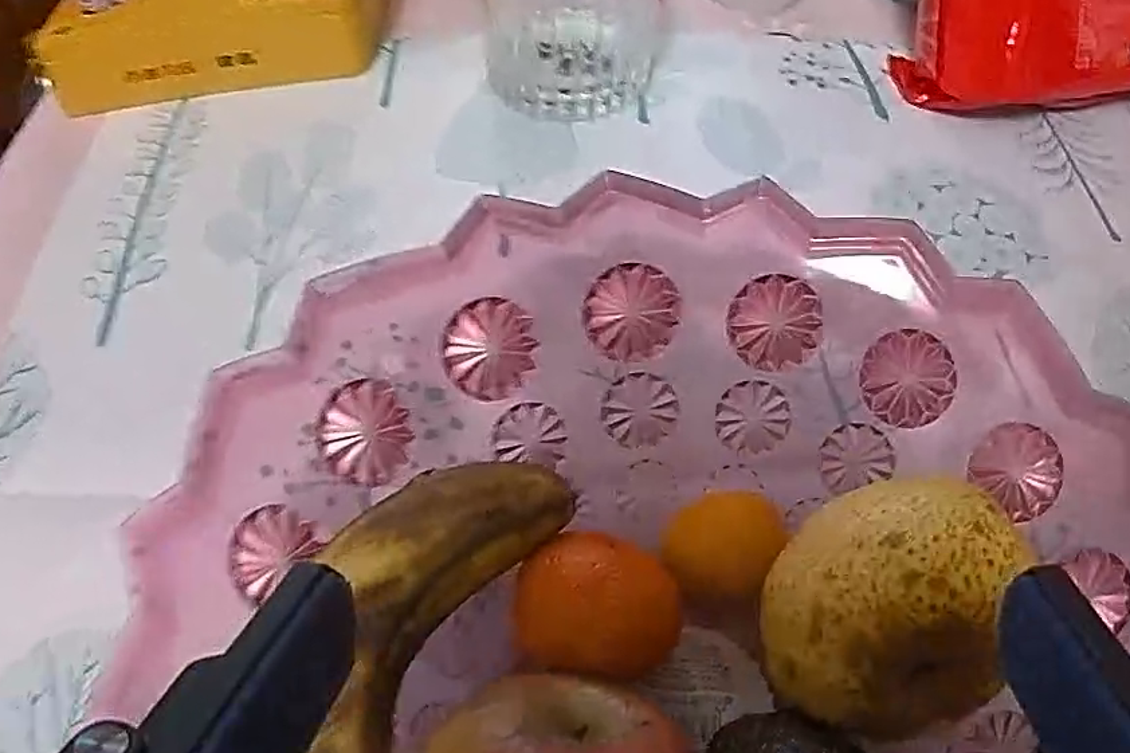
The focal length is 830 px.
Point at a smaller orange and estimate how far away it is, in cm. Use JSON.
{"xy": [724, 544], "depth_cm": 21.8}
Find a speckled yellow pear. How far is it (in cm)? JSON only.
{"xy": [889, 603], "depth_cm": 17.5}
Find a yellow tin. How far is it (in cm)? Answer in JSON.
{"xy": [222, 7], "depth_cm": 32.5}
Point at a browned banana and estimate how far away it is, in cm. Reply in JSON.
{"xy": [391, 673], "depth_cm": 17.2}
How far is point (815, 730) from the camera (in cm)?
18.0
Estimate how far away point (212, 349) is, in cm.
27.5
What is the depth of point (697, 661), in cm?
22.6
